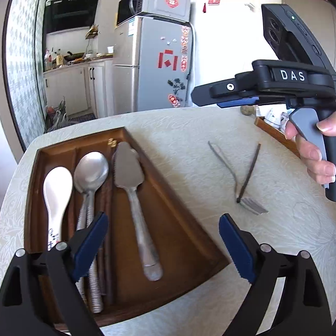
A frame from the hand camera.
what is distance of the white ceramic spoon @ x=56, y=191 to the camera

6.2in.

Estimate depth: the point at x=172, y=160.

10.4in.

Could you work out the distance between the brown wooden tray @ x=184, y=248 and the table @ x=189, y=134?

10.0in.

Find the distance between the fork @ x=252, y=206 and the camera.

7.9in.

what is distance between the fork @ x=252, y=206 and the metal spoon @ x=90, y=176

8.9in.

Is the fridge @ x=153, y=64 or is the single dark chopstick @ x=249, y=173 the farther one from the camera?

The fridge.

